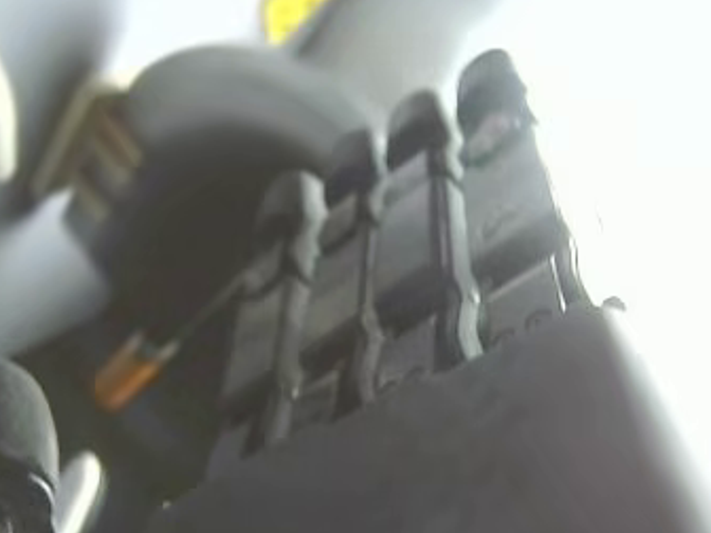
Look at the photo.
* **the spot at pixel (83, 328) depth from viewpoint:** 0.84 m
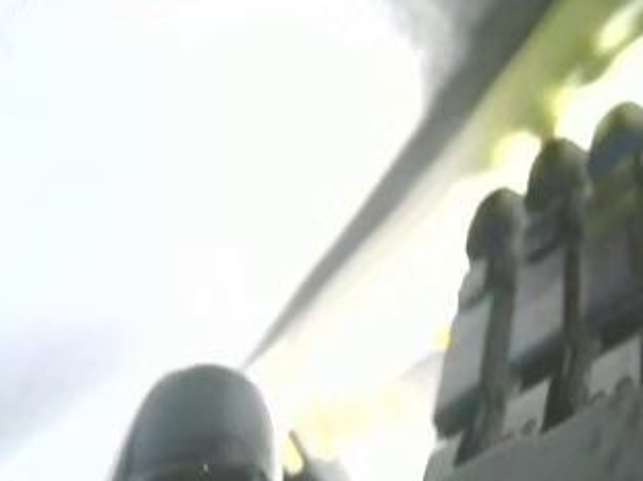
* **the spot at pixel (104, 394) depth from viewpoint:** 0.32 m
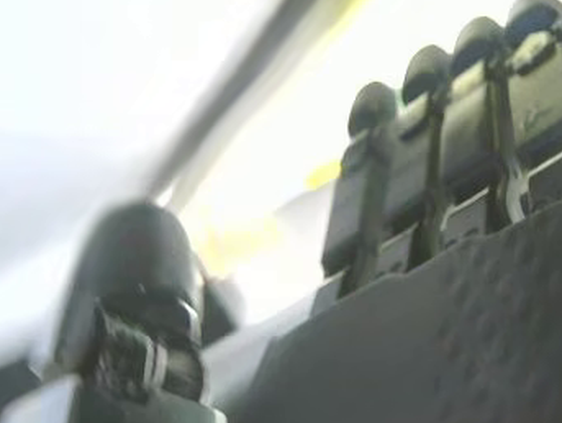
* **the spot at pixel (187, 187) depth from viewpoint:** 0.35 m
